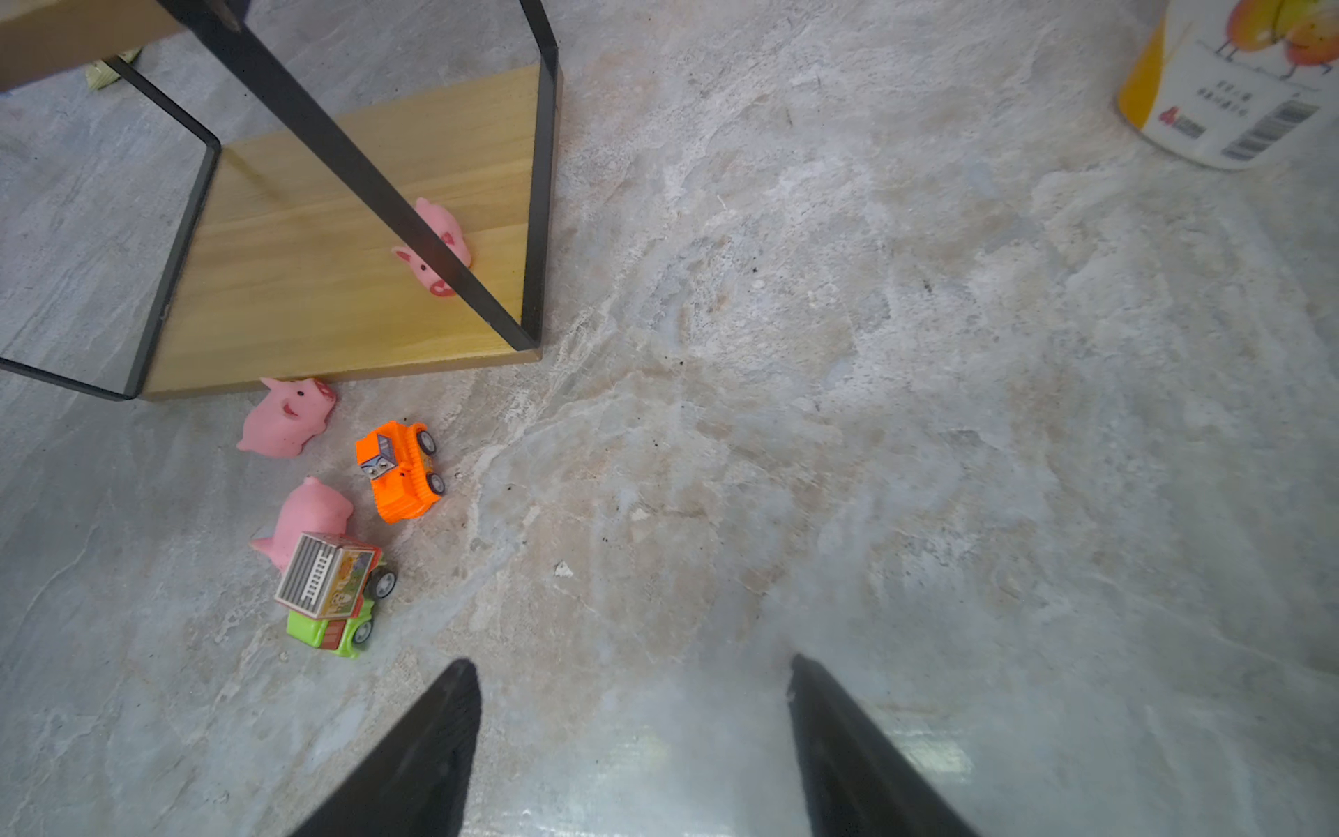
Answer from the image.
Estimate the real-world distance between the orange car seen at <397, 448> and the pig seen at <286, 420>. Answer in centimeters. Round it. The direct distance between the orange car seen at <397, 448> and the pig seen at <286, 420> works out to 8 centimeters.
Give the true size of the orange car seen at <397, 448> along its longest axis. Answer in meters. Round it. The physical length of the orange car seen at <397, 448> comes to roughly 0.05 meters.
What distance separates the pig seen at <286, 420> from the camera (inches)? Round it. From the viewpoint of this photo, the pig seen at <286, 420> is 10 inches away.
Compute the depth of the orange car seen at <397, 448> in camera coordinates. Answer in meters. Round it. Looking through the camera, the orange car seen at <397, 448> is about 0.23 meters away.
